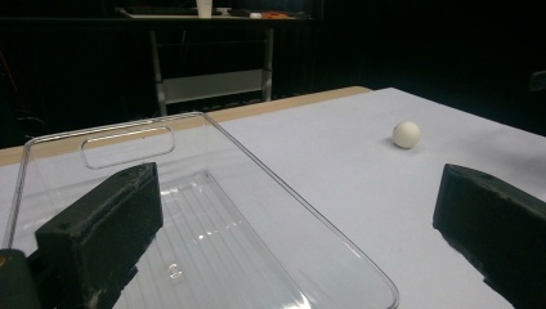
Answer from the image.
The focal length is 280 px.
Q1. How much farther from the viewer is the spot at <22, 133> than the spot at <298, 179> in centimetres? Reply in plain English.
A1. Relative to the camera, the spot at <22, 133> is deeper than the spot at <298, 179> by 86.1 centimetres.

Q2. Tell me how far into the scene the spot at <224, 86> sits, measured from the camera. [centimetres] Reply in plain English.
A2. By my estimate, the spot at <224, 86> is 185.7 centimetres from the camera.

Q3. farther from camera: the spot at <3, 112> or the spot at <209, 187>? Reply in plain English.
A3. Between the spot at <3, 112> and the spot at <209, 187>, the object deeper in the scene is the spot at <3, 112>.

